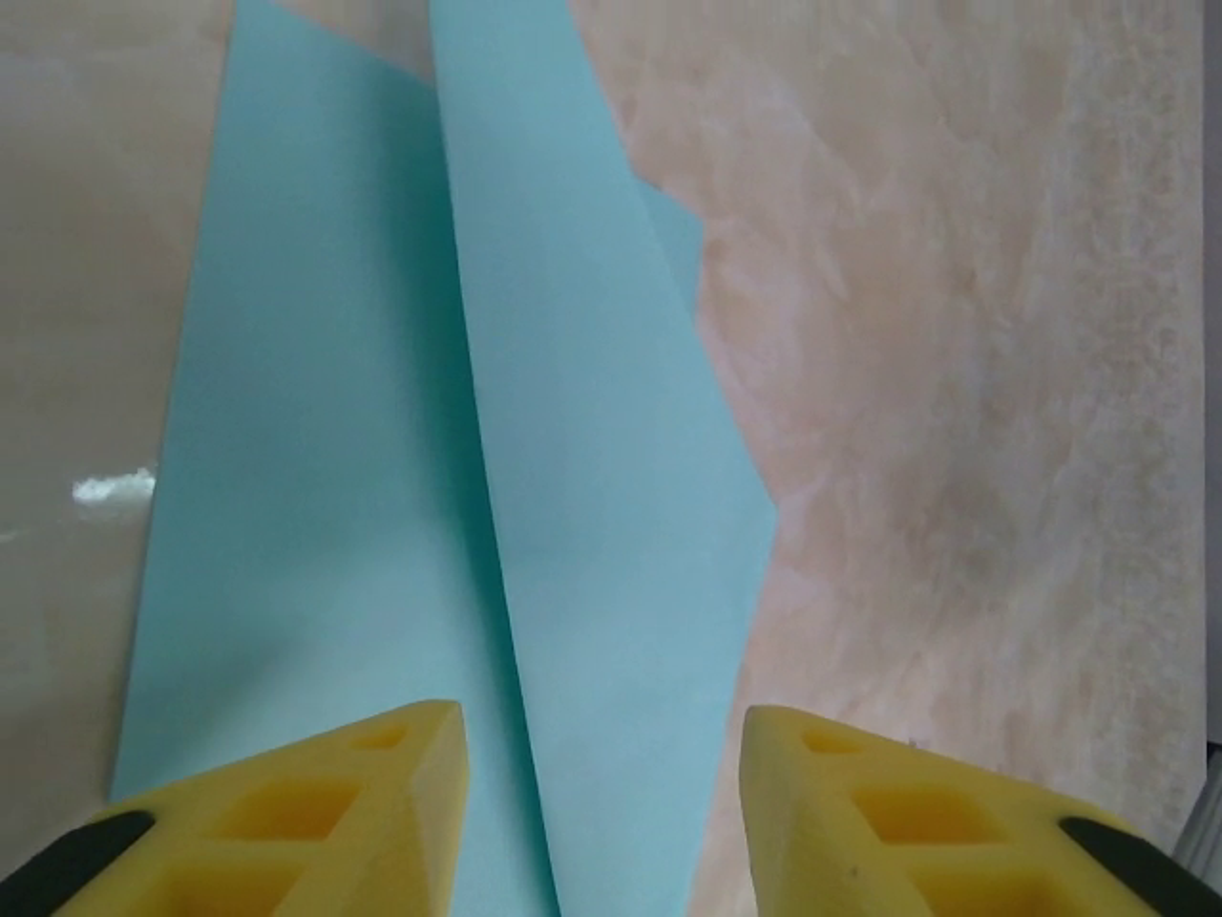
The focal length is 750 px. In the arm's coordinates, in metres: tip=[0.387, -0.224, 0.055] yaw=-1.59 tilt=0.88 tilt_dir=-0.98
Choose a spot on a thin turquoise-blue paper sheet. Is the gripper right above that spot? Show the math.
Thin turquoise-blue paper sheet: at (325, 591)
Where the gripper would land: (435, 675)
Offset right in the picture ≈ -0.018 m
Offset up in the picture ≈ 0.016 m
Picture right, in the arm's axes = (cos(yaw), sin(yaw)) = (cos(-1.59), sin(-1.59)) = (-0.019, -1.000)
Picture up, in the arm's axes = (-sin(yaw), cos(yaw)) = (1.000, -0.019)
Move = offset right * picture right + offset up * picture up = -0.018 * (-0.019, -1.000) + 0.016 * (1.000, -0.019) = (0.016, 0.018) m
Target = tip + move = (0.387, -0.224) + (0.016, 0.018) = (0.403, -0.206) m
Distance to move = sqrt(0.016^2 + 0.018^2) = 0.024 m
Lined up (within 0.02 m)? 0.024 >= 0.02, so no
